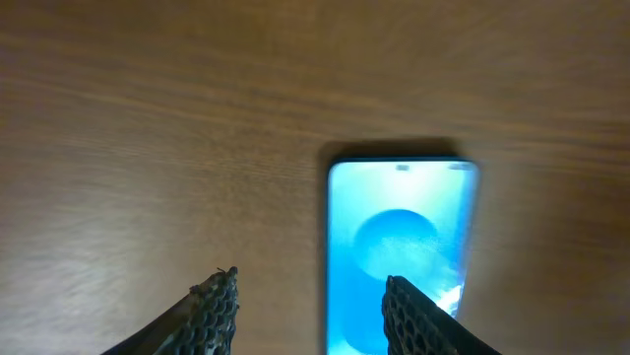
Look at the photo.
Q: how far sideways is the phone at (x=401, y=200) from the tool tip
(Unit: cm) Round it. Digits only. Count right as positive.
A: 4
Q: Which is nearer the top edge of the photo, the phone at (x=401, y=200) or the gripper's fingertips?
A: the phone at (x=401, y=200)
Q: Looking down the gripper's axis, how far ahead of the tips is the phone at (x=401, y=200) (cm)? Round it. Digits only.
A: 7
